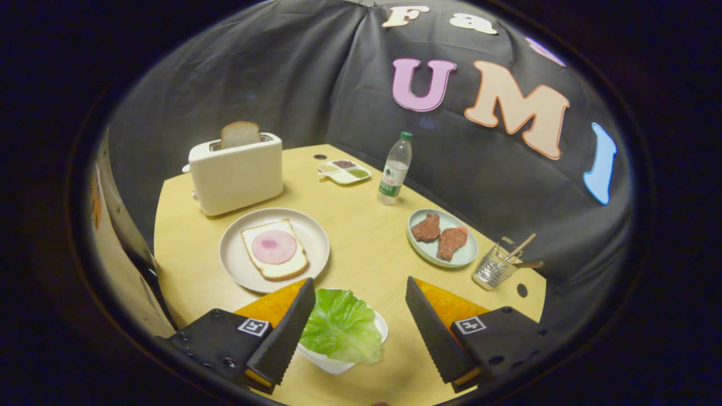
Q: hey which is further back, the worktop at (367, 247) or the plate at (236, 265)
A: The worktop is farther.
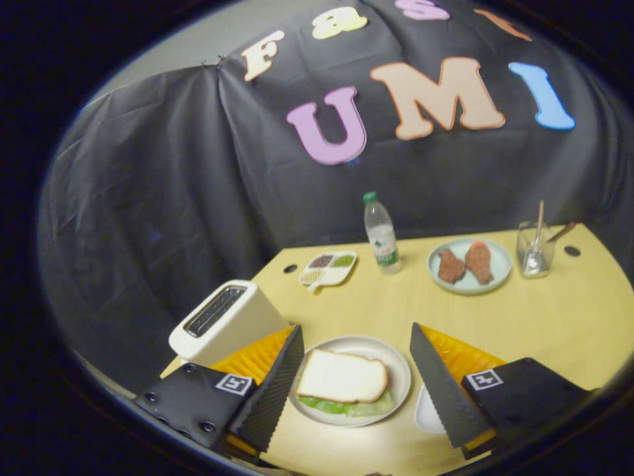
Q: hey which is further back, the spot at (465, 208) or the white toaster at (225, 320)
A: The spot at (465, 208) is farther.
